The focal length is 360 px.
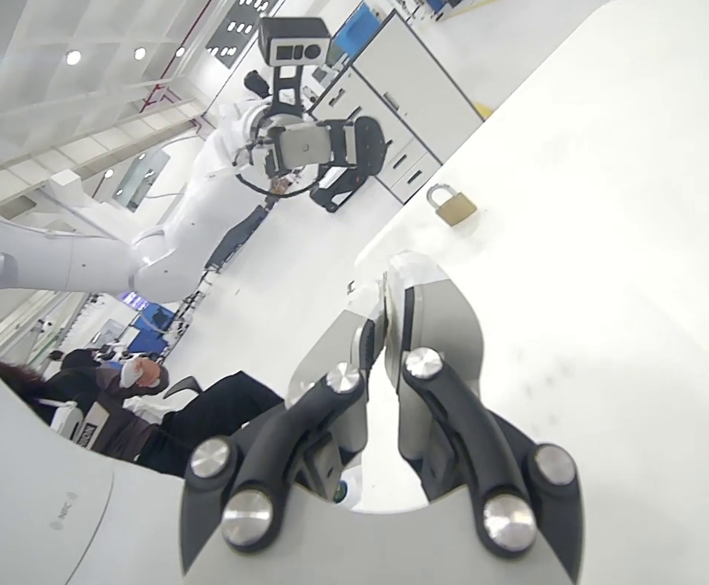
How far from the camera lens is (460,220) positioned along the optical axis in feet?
1.53

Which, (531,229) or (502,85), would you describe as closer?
(531,229)

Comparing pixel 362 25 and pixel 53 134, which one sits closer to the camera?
pixel 362 25

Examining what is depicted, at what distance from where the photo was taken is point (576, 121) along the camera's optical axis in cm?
38.7

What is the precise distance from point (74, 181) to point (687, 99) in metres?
5.88

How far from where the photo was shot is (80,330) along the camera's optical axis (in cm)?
440.2

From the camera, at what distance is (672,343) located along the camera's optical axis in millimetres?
197

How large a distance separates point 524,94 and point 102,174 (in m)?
6.59

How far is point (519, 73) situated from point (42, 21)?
4877 millimetres

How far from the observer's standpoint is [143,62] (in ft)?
17.37

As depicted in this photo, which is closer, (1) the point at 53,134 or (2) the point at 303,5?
(1) the point at 53,134

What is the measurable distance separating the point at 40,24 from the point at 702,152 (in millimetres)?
5613

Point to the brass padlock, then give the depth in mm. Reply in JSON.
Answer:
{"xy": [450, 206], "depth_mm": 459}

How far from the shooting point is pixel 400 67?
208.5 centimetres

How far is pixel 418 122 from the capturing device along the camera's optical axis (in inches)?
89.95

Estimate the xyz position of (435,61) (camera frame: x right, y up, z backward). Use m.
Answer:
(0.509, 1.445, -2.118)

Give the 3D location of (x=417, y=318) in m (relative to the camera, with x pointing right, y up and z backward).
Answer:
(0.018, -0.007, -0.097)

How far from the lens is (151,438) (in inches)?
52.75
